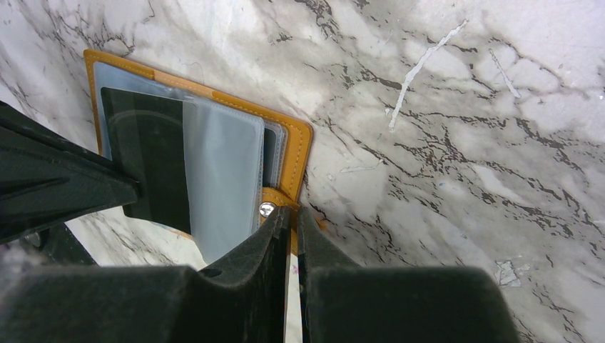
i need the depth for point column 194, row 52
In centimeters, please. 15.9 centimeters.
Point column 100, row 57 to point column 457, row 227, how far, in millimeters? 215 millimeters.
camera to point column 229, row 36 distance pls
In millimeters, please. 146 millimeters.
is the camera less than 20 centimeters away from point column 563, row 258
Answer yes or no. Yes.
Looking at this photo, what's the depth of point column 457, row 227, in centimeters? 12.1 centimeters.
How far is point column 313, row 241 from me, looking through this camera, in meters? 0.097 meters.
